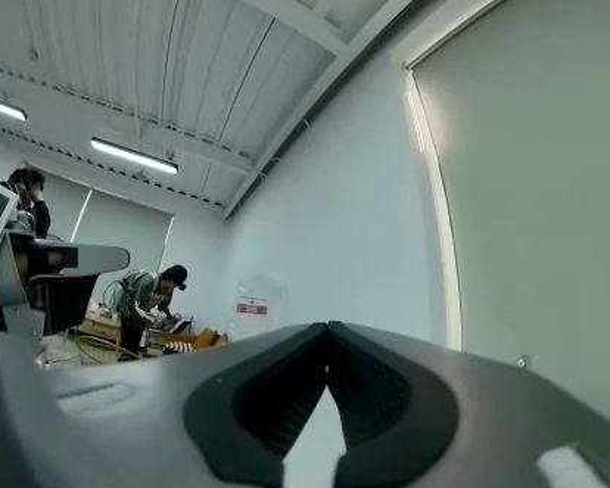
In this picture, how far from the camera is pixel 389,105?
0.88m

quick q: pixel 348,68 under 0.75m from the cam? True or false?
false

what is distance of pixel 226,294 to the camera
3.01m

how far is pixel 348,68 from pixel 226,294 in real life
2.94m

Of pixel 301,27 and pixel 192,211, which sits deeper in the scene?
pixel 192,211

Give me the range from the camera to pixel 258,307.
1.38m

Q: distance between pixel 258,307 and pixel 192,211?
3.17m

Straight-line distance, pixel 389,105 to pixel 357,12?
0.73m

